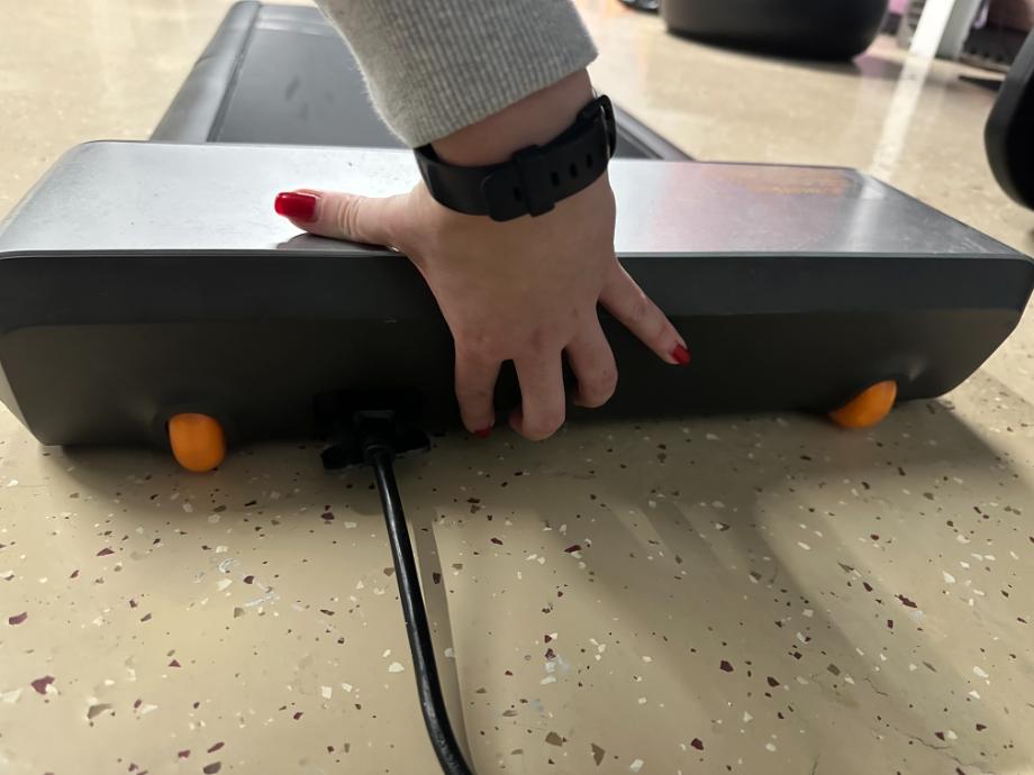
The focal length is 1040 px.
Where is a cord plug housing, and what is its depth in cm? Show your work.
Location: (369, 425)
Edges: (319, 429), (419, 418)
Apparent span = sqrt((419 - 319)^2 + (429 - 418)^2) = 101 px
Physical span: about 3.8 cm
Depth = focal length * physical span / apparent span = 1040 * 3.8 / 101 = 39.1 cm
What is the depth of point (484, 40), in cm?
30.7
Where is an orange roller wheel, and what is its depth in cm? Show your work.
Location: (867, 406)
Edges: (836, 424), (897, 389)
Apparent span = sqrt((897 - 836)^2 + (424 - 389)^2) = 70 px
Physical span: about 3.1 cm
Depth = focal length * physical span / apparent span = 1040 * 3.1 / 70 = 46.1 cm
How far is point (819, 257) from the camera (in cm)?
40.9
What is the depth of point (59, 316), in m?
0.352
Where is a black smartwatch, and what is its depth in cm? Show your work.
Location: (527, 171)
Edges: (437, 200), (615, 142)
Apparent span = sqrt((615 - 437)^2 + (200 - 142)^2) = 187 px
Physical span: about 5.9 cm
Depth = focal length * physical span / apparent span = 1040 * 5.9 / 187 = 32.8 cm
